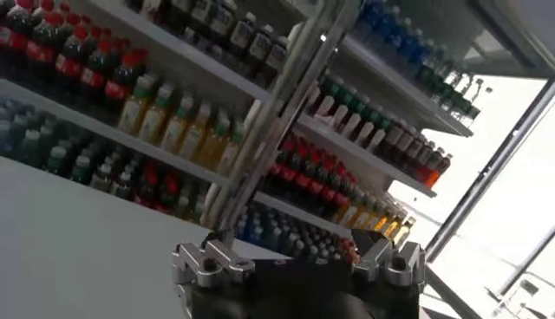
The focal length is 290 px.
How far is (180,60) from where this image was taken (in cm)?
120.9

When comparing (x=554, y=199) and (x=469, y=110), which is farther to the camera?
(x=554, y=199)

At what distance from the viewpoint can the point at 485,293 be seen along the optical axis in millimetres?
1394

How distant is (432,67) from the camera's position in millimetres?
1239

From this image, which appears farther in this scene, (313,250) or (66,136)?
(313,250)

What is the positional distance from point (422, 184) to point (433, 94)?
1.365 ft

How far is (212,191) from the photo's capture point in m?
1.278

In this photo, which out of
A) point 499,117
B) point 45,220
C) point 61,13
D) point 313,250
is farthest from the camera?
point 499,117

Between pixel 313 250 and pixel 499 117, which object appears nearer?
pixel 313 250

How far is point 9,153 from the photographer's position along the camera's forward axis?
87.3 centimetres

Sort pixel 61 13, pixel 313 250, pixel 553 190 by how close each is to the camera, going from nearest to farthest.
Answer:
1. pixel 61 13
2. pixel 313 250
3. pixel 553 190

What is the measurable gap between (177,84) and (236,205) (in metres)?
0.538

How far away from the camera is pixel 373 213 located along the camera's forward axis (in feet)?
4.364

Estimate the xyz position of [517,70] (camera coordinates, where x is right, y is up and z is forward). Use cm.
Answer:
(116.0, 45.2, 137.1)

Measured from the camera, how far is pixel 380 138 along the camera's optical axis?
124.1 cm

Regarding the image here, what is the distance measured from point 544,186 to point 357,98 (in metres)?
1.995

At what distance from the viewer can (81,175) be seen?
0.948 m

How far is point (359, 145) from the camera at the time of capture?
4.050ft

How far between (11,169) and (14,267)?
0.195 m

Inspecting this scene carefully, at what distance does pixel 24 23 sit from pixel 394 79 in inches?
49.41

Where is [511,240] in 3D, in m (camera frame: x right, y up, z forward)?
(1.864, -0.608, 2.260)

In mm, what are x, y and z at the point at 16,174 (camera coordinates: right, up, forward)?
(-388, -16, 422)

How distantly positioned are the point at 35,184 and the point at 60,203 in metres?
0.050
